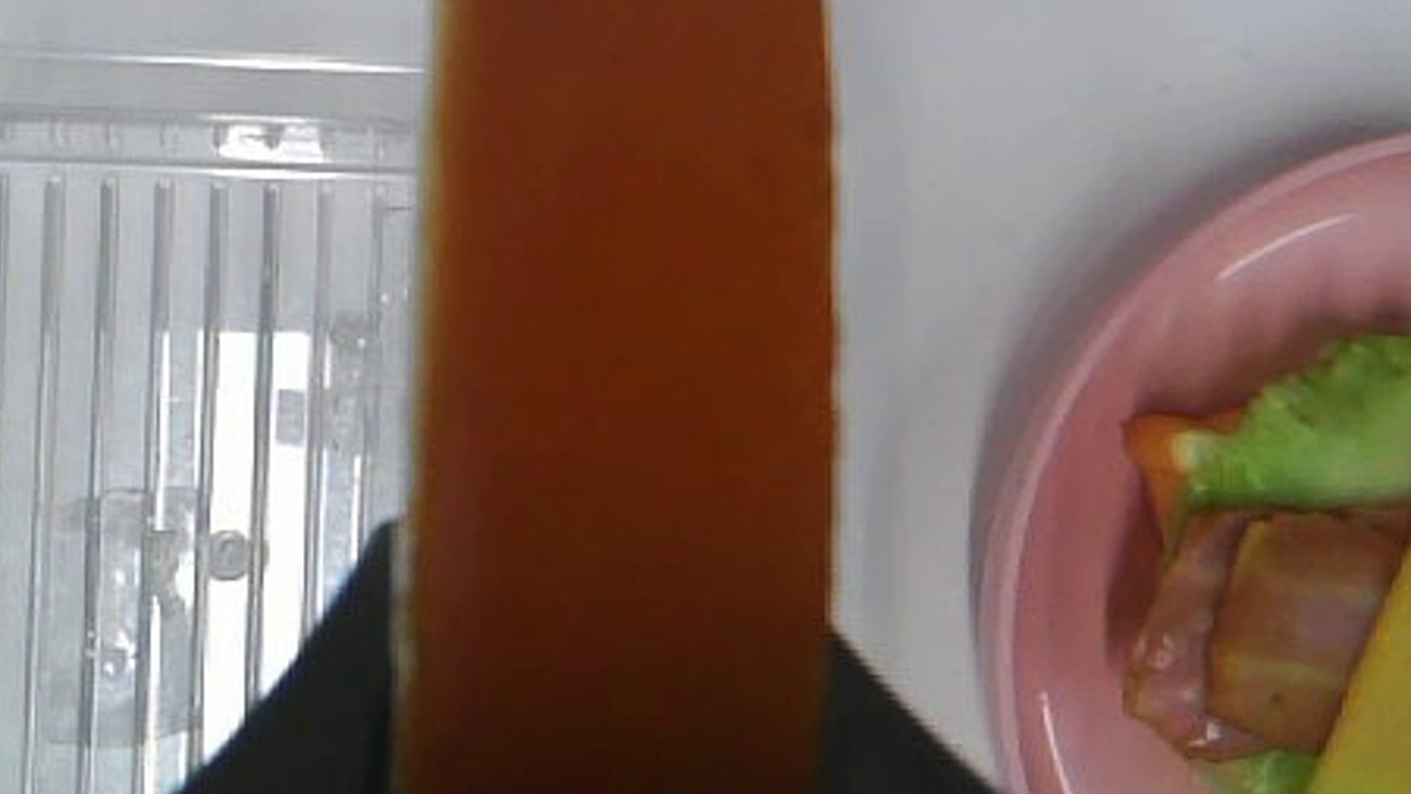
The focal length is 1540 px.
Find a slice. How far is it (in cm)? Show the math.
Pixel: (619, 516)
Edges: (416, 423), (833, 437)
Size in the image = sqrt((833 - 416)^2 + (437 - 423)^2) = 417 px
Real size ≈ 1.8 cm
Distance from the camera = focal length * real size / size in the image = 1540 * 1.8 / 417 = 6.6 cm
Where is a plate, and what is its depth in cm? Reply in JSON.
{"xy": [1409, 227], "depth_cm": 32.6}
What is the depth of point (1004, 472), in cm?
33.1
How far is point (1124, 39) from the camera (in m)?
0.334
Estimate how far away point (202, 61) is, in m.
0.322
